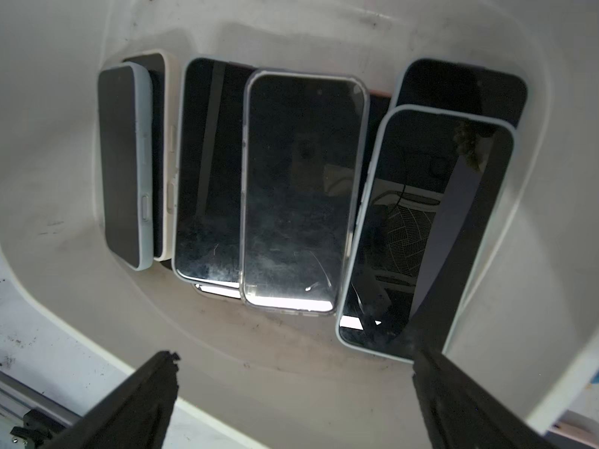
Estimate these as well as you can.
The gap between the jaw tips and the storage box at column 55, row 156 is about 25.0 centimetres.
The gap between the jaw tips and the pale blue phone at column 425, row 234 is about 11.7 centimetres.
